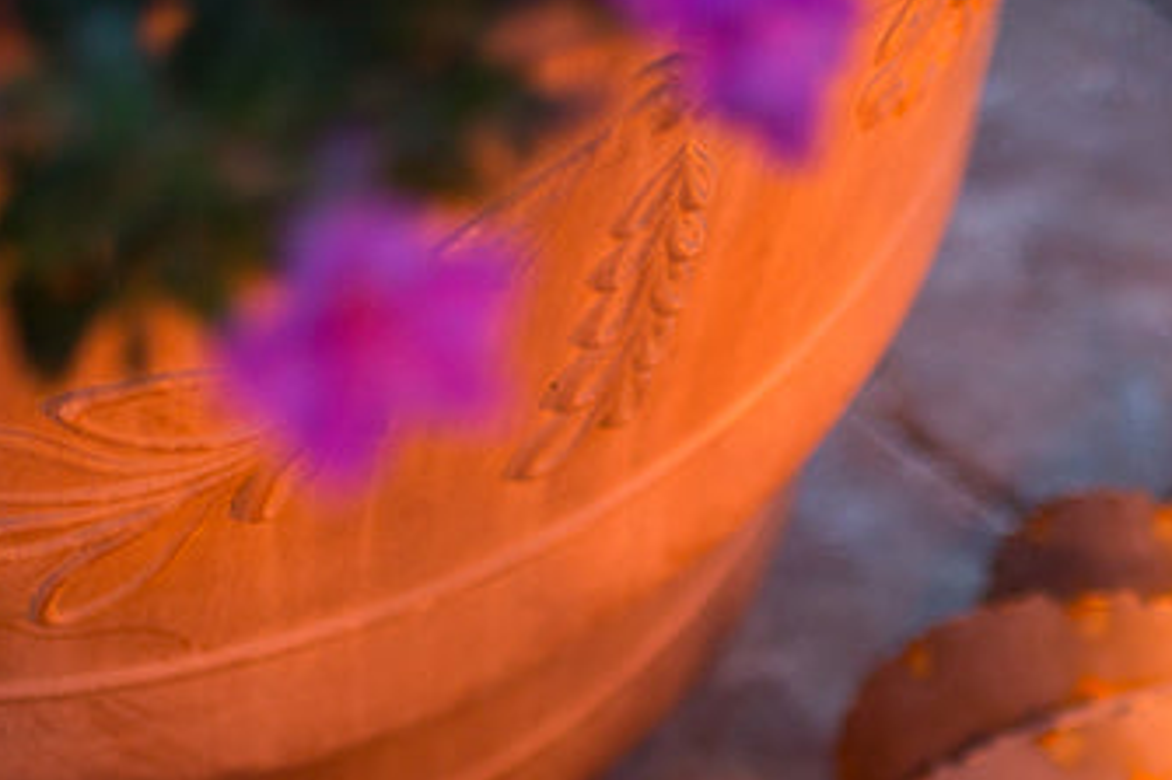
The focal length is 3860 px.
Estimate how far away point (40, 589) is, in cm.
101.8
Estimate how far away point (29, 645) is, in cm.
104.8
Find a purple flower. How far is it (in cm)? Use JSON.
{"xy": [369, 334], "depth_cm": 72.7}
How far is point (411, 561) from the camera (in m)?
1.068
